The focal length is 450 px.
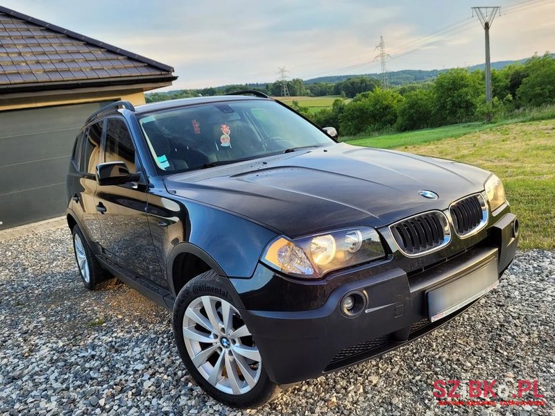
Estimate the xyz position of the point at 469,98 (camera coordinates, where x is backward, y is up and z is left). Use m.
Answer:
(-57.47, 13.91, -24.27)

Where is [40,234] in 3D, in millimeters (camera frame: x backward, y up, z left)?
(-8641, -495, 4508)

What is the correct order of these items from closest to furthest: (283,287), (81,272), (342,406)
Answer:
(283,287) → (342,406) → (81,272)

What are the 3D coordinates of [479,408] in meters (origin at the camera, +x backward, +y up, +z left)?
(-2.40, -1.06, -1.06)

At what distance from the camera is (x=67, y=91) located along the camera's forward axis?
30.7ft

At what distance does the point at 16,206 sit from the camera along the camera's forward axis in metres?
9.36

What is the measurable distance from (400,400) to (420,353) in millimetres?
503

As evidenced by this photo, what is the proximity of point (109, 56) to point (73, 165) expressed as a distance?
661cm

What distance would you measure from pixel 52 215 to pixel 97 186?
6588 millimetres

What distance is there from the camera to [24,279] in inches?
236

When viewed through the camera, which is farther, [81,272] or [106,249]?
[81,272]

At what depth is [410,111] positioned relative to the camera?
212ft

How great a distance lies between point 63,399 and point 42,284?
3.07 meters

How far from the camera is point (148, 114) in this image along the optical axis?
3.66 metres

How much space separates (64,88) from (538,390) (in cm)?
959

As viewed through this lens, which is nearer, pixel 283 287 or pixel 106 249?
pixel 283 287

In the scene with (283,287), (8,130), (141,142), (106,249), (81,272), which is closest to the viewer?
(283,287)

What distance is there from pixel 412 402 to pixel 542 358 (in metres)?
0.93

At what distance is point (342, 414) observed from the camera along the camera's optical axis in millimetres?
2475

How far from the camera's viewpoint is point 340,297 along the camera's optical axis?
6.75 feet

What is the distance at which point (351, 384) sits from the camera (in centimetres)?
271

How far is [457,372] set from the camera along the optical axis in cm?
271

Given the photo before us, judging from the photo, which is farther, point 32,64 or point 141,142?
point 32,64
